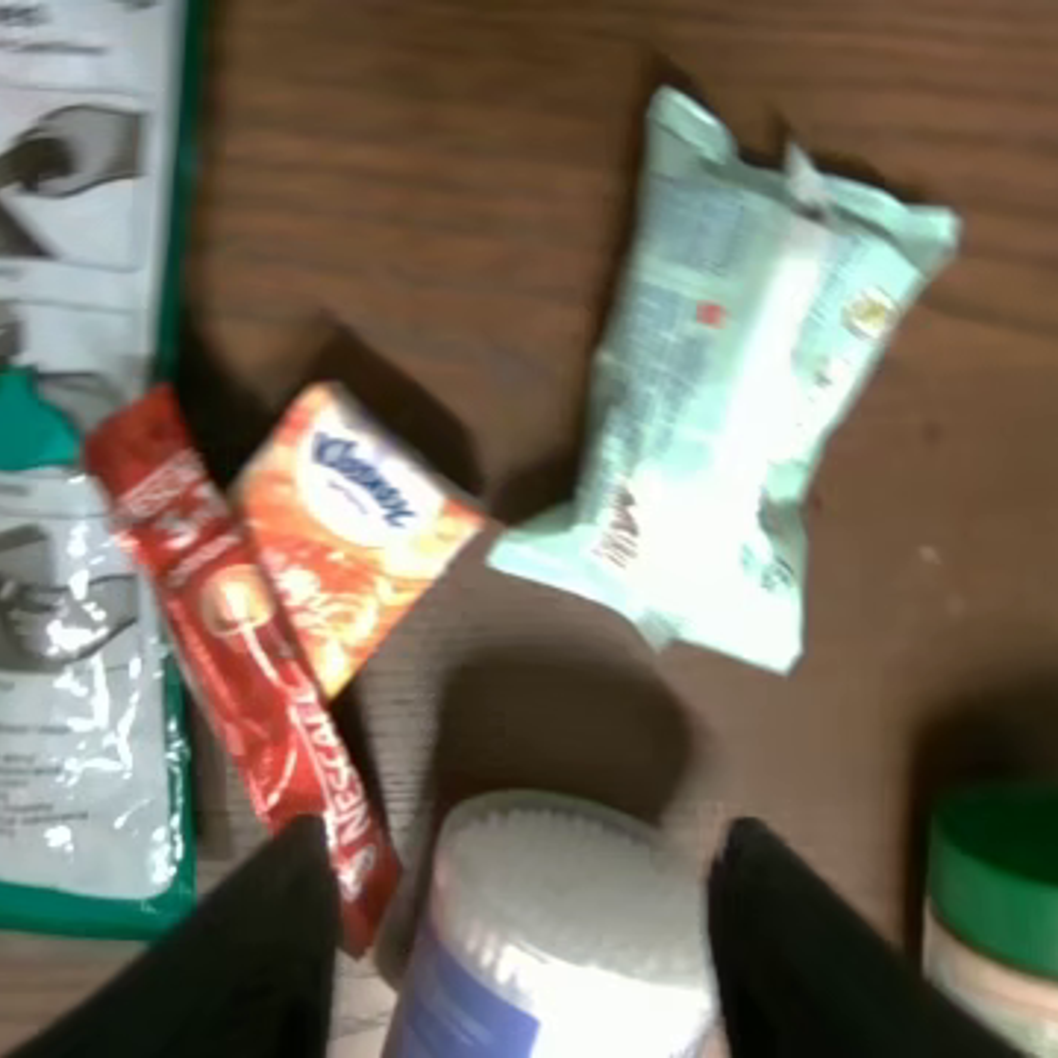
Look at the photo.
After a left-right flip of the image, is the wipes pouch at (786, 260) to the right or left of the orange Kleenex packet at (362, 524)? Left
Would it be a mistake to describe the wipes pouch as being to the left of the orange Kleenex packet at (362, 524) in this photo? Yes
